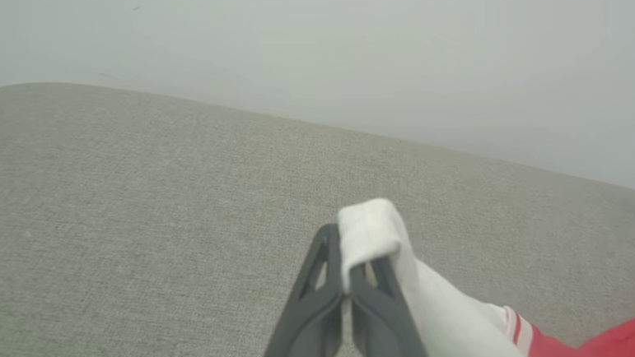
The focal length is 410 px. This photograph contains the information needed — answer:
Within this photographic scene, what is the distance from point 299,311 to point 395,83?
0.608m

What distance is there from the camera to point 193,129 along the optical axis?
1.432ft

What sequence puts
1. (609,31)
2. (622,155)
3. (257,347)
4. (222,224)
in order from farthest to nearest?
(622,155) > (609,31) > (222,224) > (257,347)

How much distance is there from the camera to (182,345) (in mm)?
224

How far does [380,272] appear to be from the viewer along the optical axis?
8.2cm

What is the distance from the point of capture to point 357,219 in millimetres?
93

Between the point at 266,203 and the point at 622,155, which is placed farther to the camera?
the point at 622,155

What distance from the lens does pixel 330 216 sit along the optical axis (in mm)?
329

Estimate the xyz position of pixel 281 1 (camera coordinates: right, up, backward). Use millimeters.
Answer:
(-50, 253, -603)

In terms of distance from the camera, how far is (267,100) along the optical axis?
684mm

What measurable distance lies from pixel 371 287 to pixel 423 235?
257 mm

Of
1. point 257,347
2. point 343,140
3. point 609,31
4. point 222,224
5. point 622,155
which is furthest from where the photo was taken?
point 622,155

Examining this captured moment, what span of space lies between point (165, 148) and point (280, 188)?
118 millimetres

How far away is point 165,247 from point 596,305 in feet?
1.044

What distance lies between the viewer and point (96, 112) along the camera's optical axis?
1.465 feet

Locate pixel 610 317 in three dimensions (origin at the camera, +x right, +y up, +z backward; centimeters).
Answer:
(21.8, -10.4, -27.0)

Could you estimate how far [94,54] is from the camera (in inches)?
26.89

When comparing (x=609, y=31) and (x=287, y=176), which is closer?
(x=287, y=176)

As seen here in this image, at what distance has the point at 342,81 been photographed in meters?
0.651

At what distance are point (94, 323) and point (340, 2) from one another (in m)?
0.515

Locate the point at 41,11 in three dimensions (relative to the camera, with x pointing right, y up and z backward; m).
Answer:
(-0.410, 0.250, -0.657)

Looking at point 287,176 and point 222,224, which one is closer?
point 222,224

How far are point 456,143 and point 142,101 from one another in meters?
0.477
